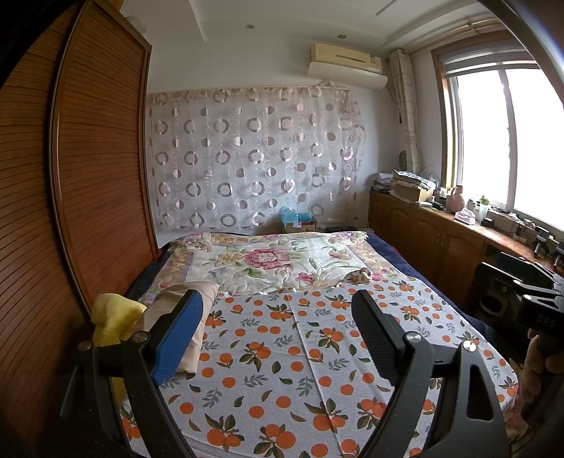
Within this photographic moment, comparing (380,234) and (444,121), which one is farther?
(380,234)

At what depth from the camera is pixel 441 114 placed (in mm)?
1340

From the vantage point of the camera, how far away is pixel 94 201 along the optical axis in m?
0.633

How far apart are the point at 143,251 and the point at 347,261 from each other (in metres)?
1.148

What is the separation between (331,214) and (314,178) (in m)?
0.431

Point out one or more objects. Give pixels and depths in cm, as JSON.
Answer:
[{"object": "beige garment", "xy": [207, 289], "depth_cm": 43.3}, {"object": "yellow garment", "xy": [113, 317], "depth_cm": 40.1}, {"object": "sheet", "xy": [300, 352], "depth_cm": 31.5}]

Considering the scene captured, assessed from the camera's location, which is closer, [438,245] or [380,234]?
[438,245]

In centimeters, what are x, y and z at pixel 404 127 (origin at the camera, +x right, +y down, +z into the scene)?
(132.8, -114.9, 176.8)

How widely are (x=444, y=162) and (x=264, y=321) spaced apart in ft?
6.941

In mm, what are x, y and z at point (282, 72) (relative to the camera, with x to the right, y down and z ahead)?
(55, -1616, 1685)

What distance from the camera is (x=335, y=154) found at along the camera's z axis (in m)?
2.025

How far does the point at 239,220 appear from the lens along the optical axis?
2.131 meters

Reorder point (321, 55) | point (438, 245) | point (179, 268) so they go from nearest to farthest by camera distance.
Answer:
point (179, 268) < point (438, 245) < point (321, 55)

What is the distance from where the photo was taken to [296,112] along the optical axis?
184.6 cm

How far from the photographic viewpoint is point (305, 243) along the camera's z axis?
1406 millimetres

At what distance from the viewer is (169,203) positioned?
197.6cm

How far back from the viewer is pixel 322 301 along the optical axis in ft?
1.468

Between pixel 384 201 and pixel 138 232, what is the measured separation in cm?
209.6
